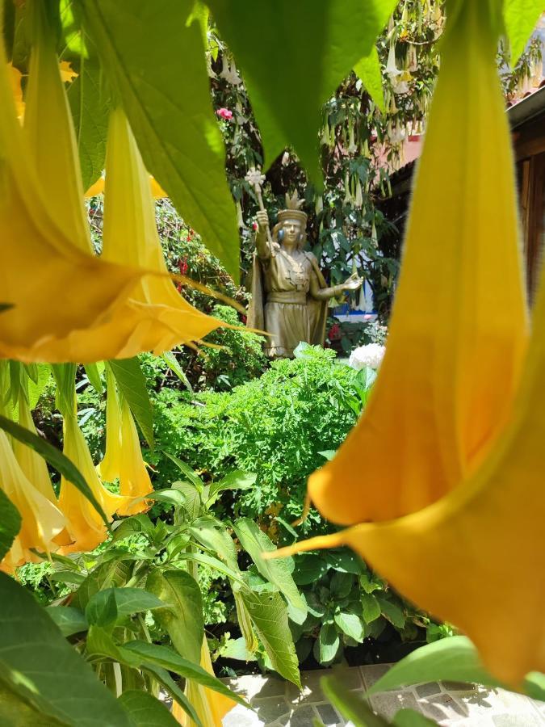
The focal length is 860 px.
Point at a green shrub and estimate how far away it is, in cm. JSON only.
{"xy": [262, 432], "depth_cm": 421.7}
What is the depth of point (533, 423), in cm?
188.2
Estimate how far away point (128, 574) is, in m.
2.602
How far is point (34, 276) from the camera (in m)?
1.924
